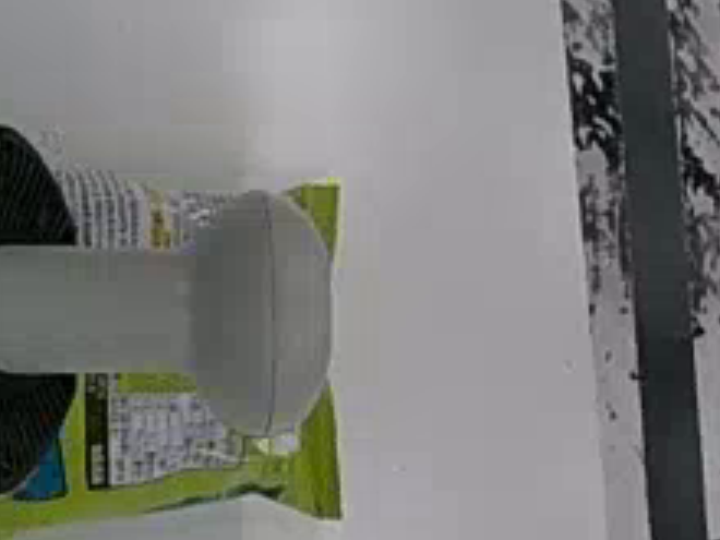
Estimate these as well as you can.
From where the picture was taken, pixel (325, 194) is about 37.5 cm away.
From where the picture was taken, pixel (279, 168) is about 40.4 cm away.
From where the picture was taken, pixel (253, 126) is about 39.7 cm away.
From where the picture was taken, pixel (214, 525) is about 34.5 cm away.
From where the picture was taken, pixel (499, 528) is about 48.0 cm away.
